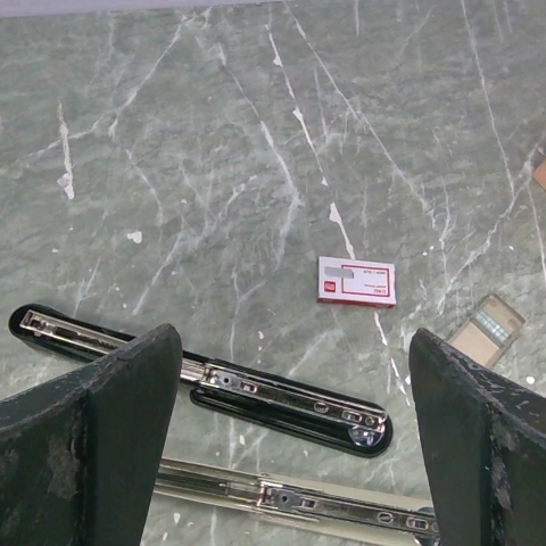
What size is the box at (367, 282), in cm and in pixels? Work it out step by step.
Physical size ≈ 6.6 cm
Opposite edges: (319, 279), (394, 285)
Apparent size = sqrt((394 - 319)^2 + (285 - 279)^2) = 75 px
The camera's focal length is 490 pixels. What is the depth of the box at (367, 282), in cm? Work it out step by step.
Distance = focal length * physical size / apparent size = 490 * 6.6 / 75 = 43.1 cm
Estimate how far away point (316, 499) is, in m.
0.35
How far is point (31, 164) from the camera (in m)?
0.42
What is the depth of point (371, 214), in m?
0.47
